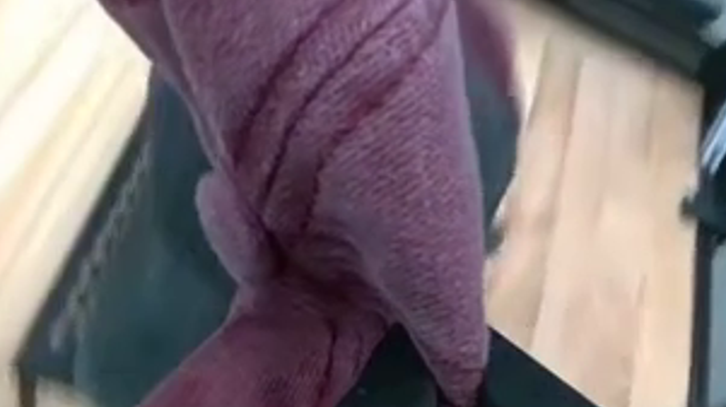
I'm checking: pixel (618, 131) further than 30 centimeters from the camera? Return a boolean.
true

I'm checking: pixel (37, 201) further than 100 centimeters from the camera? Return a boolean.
false

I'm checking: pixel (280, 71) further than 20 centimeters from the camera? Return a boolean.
false

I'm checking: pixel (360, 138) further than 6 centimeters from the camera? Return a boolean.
true

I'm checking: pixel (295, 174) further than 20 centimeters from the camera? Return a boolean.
false

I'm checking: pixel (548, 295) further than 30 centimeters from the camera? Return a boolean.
true

